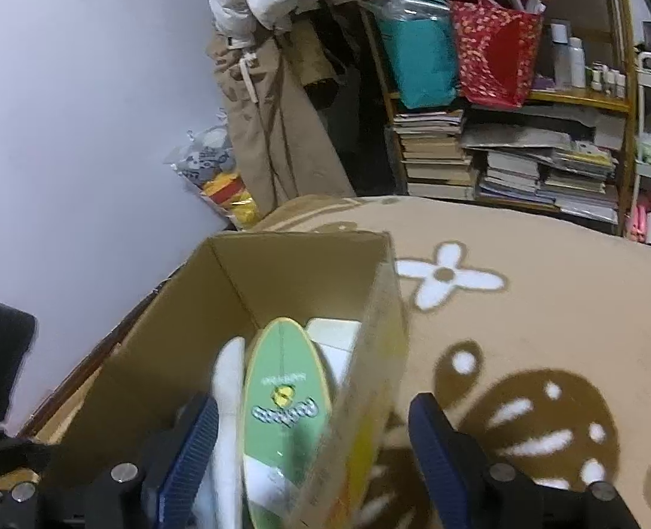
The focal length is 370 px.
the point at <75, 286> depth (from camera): 93 cm
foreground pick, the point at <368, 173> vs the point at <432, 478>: The point at <432, 478>
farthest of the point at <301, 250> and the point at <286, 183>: The point at <286, 183>
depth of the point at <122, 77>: 91 cm
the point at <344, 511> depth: 16 cm
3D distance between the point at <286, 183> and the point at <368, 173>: 28 cm
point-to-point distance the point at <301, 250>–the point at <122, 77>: 106 cm
